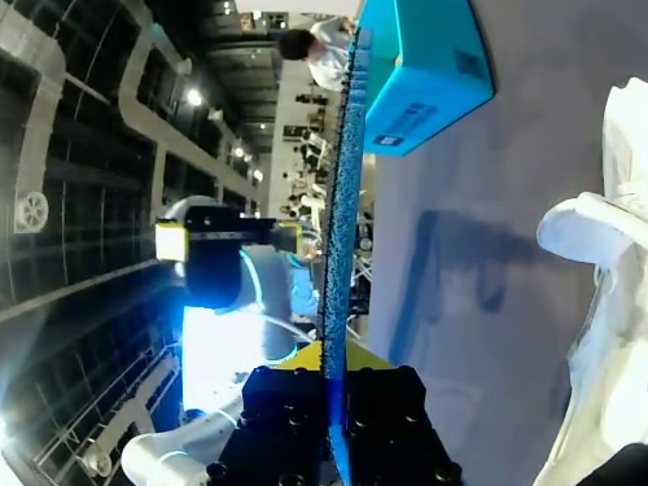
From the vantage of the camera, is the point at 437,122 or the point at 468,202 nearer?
the point at 468,202

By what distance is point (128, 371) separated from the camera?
15.076ft

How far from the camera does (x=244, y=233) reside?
0.282m

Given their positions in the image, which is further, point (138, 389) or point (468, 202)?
point (138, 389)

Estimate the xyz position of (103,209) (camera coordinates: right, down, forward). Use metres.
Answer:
(-4.413, -0.654, 4.085)

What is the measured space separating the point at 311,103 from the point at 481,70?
7.719 meters

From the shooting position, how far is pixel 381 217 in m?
0.786

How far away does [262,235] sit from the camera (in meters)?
0.295

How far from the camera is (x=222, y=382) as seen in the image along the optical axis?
64.17 inches

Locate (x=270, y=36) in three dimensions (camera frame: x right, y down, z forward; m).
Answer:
(-1.552, -5.670, 5.851)

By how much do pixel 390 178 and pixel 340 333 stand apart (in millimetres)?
682

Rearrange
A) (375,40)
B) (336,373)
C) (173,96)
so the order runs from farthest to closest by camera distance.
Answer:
1. (173,96)
2. (375,40)
3. (336,373)

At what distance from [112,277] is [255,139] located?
5.522 meters

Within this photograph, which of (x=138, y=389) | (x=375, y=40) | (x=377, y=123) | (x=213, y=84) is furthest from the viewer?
(x=213, y=84)

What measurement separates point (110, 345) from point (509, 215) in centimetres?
659.5

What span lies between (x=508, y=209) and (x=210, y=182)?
8328 mm

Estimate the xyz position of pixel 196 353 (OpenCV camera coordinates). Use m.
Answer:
(-0.908, 0.776, 1.667)

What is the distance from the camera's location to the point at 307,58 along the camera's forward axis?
127.9cm

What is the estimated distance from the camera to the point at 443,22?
10.20 inches

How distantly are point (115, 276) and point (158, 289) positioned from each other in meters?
1.437

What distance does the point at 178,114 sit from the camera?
19.189ft

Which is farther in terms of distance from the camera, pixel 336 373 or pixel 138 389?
pixel 138 389

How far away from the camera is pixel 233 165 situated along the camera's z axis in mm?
7606
